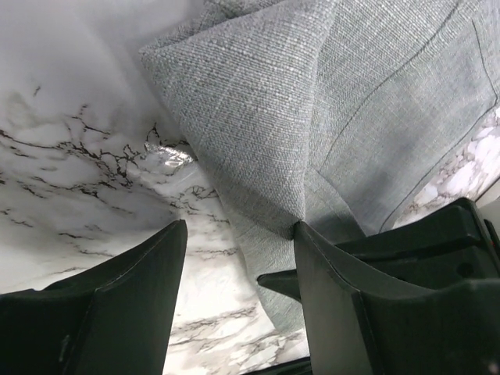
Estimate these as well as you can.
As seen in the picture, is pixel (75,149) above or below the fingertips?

above

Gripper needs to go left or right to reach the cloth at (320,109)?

right

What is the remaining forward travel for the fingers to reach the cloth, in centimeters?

5.2 cm

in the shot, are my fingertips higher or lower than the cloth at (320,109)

lower

